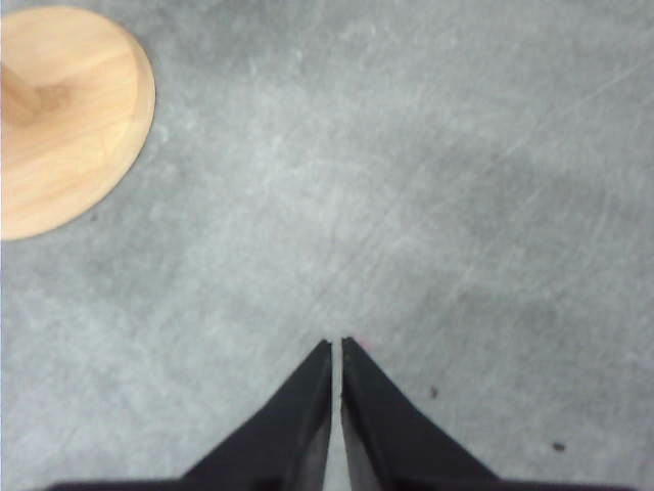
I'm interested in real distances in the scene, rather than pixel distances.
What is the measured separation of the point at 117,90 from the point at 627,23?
27.9cm

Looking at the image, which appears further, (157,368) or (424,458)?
(157,368)

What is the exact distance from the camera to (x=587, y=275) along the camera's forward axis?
0.209m

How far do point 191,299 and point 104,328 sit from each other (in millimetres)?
45

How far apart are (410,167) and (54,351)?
0.199 m

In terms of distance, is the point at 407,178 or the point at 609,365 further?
the point at 407,178

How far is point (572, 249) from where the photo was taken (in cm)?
21.3

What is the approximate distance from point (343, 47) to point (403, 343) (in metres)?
0.168

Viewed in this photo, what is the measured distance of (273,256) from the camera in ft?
0.755

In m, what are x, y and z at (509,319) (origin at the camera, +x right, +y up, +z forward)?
(0.077, -0.034, 0.207)

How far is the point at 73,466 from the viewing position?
0.210 meters

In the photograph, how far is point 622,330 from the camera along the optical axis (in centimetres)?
20.0

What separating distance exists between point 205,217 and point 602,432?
205 millimetres

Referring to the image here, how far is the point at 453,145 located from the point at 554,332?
0.333 feet

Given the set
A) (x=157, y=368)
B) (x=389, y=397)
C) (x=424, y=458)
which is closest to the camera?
(x=424, y=458)

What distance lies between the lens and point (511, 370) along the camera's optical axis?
7.89 inches

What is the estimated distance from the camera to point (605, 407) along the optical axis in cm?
19.2

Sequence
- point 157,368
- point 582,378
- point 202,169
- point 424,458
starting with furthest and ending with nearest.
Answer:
point 202,169 > point 157,368 > point 582,378 > point 424,458

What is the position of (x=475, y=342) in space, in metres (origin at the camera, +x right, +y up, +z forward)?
(0.062, -0.043, 0.206)

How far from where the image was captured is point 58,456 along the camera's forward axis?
21.2 centimetres

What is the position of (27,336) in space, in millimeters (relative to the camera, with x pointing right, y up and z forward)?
(-155, -46, 233)

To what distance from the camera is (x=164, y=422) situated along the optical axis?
212 millimetres

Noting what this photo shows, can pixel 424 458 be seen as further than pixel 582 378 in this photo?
No
